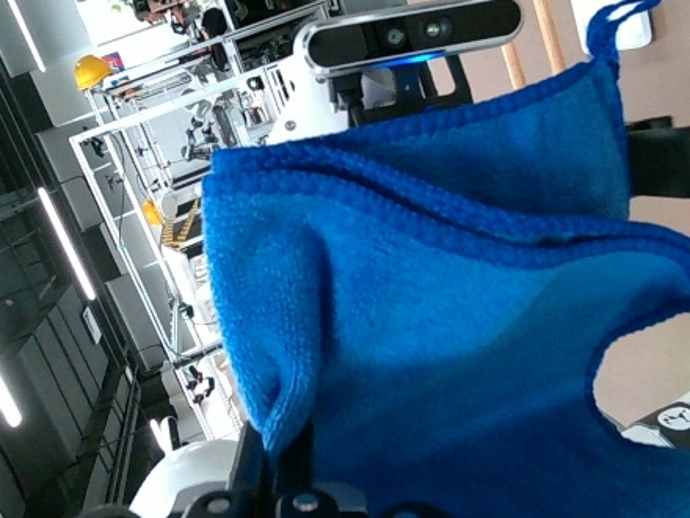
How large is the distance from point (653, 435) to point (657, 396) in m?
0.229

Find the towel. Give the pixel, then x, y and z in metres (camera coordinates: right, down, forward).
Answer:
(441, 325), at (0.024, 0.017, 0.156)

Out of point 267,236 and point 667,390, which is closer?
point 267,236

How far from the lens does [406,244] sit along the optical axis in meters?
0.145

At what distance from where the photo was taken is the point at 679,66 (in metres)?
0.596

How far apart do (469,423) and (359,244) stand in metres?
0.066

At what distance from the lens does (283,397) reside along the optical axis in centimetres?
14.2

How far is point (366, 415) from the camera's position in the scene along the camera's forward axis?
0.530 ft

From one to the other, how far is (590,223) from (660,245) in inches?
0.90

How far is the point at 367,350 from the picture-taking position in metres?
0.155

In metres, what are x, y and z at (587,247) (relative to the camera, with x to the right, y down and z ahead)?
(0.061, -0.003, 0.155)

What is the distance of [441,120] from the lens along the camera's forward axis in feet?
0.503

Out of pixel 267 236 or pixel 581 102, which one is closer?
pixel 267 236

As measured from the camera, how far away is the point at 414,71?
26.6 centimetres

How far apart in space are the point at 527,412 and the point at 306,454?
0.236 ft

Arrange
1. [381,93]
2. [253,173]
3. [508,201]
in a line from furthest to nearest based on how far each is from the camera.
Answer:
[381,93]
[508,201]
[253,173]

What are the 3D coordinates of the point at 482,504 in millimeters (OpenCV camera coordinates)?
(36, 65, 164)

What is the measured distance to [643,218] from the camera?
0.748 meters
